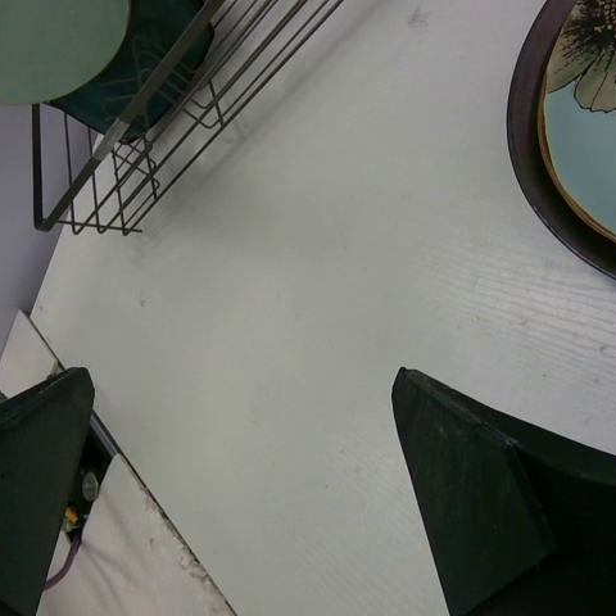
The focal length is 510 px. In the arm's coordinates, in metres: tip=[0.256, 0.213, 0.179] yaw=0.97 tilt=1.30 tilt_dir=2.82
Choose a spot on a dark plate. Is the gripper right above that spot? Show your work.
Dark plate: pixel (596, 249)
Where the gripper would land: (480, 422)
Offset right in the picture ≈ 0.072 m
Offset up in the picture ≈ 0.065 m
Picture right, in the arm's axes = (cos(yaw), sin(yaw)) = (cos(0.97), sin(0.97)) = (0.565, 0.825)
Picture up, in the arm's axes = (-sin(yaw), cos(yaw)) = (-0.825, 0.565)
Move = offset right × picture right + offset up × picture up = 0.072 × (0.565, 0.825) + 0.065 × (-0.825, 0.565) = (-0.013, 0.096) m
Goal = tip + move = (0.256, 0.213) + (-0.013, 0.096) = (0.243, 0.309) m
Length of the move = √((-0.013)² + 0.096²) = 0.097 m
Lined up (within 0.02 m)? 0.097 ≥ 0.02, so no
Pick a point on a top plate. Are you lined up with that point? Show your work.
Top plate: pixel (3, 51)
Where the gripper would land: (480, 422)
Offset right in the picture ≈ -0.281 m
Offset up in the picture ≈ 0.323 m
Picture right, in the arm's axes = (cos(yaw), sin(yaw)) = (cos(0.97), sin(0.97)) = (0.565, 0.825)
Picture up, in the arm's axes = (-sin(yaw), cos(yaw)) = (-0.825, 0.565)
Move = offset right × picture right + offset up × picture up = -0.281 × (0.565, 0.825) + 0.323 × (-0.825, 0.565) = (-0.425, -0.049) m
Goal = tip + move = (0.256, 0.213) + (-0.425, -0.049) = (-0.169, 0.164) m
Length of the move = √((-0.425)² + (-0.049)²) = 0.428 m
Lined up (within 0.02 m)? 0.428 ≥ 0.02, so no
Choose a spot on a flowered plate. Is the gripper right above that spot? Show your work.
Flowered plate: pixel (596, 118)
Where the gripper would land: (480, 422)
Offset right in the picture ≈ 0.083 m
Offset up in the picture ≈ 0.131 m
Picture right, in the arm's axes = (cos(yaw), sin(yaw)) = (cos(0.97), sin(0.97)) = (0.565, 0.825)
Picture up, in the arm's axes = (-sin(yaw), cos(yaw)) = (-0.825, 0.565)
Move = offset right × picture right + offset up × picture up = 0.083 × (0.565, 0.825) + 0.131 × (-0.825, 0.565) = (-0.061, 0.142) m
Goal = tip + move = (0.256, 0.213) + (-0.061, 0.142) = (0.195, 0.355) m
Length of the move = √((-0.061)² + 0.142²) = 0.155 m
Lined up (within 0.02 m)? 0.155 ≥ 0.02, so no
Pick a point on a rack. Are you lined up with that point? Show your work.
Rack: pixel (259, 32)
Where the gripper would land: (480, 422)
Offset right in the picture ≈ -0.147 m
Offset up in the picture ≈ 0.378 m
Picture right, in the arm's axes = (cos(yaw), sin(yaw)) = (cos(0.97), sin(0.97)) = (0.565, 0.825)
Picture up, in the arm's axes = (-sin(yaw), cos(yaw)) = (-0.825, 0.565)
Move = offset right × picture right + offset up × picture up = -0.147 × (0.565, 0.825) + 0.378 × (-0.825, 0.565) = (-0.395, 0.092) m
Goal = tip + move = (0.256, 0.213) + (-0.395, 0.092) = (-0.139, 0.305) m
Length of the move = √((-0.395)² + 0.092²) = 0.406 m
Lined up (within 0.02 m)? 0.406 ≥ 0.02, so no
